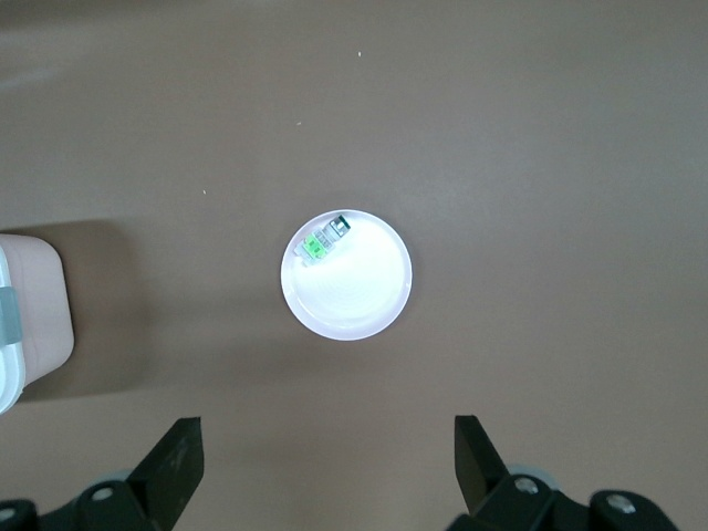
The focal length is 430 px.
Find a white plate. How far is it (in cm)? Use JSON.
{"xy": [350, 295], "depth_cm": 61.9}
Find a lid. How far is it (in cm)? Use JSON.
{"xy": [11, 332], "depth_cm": 47.9}
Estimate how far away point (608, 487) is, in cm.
64.0
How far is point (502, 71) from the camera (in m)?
0.60
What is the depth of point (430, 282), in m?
0.62
